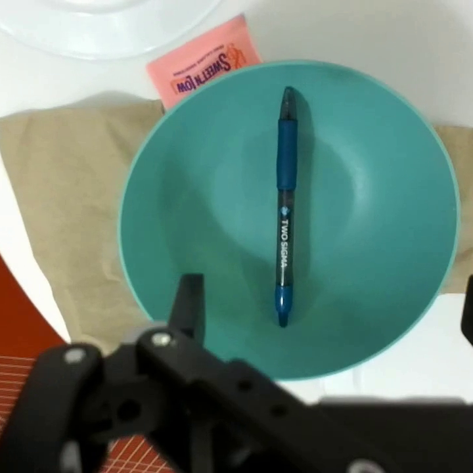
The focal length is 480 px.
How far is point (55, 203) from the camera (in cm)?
29.9
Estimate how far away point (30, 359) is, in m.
0.66
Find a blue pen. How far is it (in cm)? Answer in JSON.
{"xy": [286, 150], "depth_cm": 25.8}
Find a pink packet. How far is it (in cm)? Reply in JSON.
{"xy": [219, 51], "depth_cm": 26.6}
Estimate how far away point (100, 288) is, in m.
0.32
